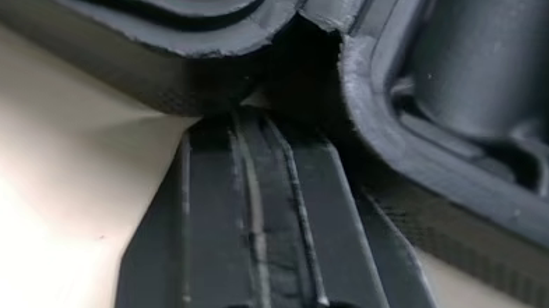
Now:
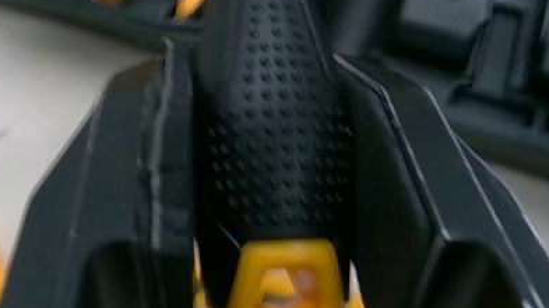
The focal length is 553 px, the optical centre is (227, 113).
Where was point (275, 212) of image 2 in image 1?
moved
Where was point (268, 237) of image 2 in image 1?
moved
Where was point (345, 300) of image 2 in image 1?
on the gripper
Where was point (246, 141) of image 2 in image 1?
moved
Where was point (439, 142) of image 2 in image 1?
on the gripper
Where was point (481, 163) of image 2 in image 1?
on the gripper
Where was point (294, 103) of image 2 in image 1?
moved
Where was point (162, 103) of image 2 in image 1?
on the gripper
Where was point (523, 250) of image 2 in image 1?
on the gripper
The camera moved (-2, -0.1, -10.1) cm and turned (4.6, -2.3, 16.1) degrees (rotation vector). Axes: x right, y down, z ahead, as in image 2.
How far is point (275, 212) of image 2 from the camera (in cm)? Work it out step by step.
Same point in image 1: it moved, so can't triangulate
Estimated depth ≈ 7.1 cm
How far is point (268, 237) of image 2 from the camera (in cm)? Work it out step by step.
Same point in image 1: it moved, so can't triangulate
Estimated depth ≈ 7.0 cm
